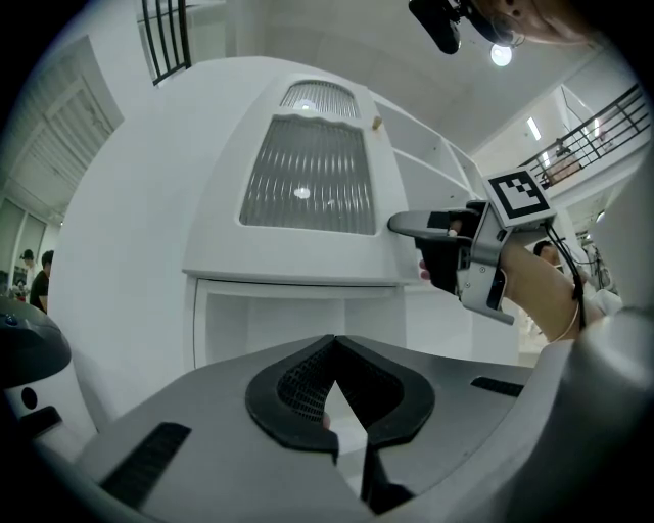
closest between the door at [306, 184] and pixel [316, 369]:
pixel [316, 369]
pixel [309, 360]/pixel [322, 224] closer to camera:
pixel [309, 360]
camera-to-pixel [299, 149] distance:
21.8 centimeters
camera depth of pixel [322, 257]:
17.5 centimeters
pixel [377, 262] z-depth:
19.2 centimeters
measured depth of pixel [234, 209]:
16.2 centimeters
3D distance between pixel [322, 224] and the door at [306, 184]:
6.7 centimeters
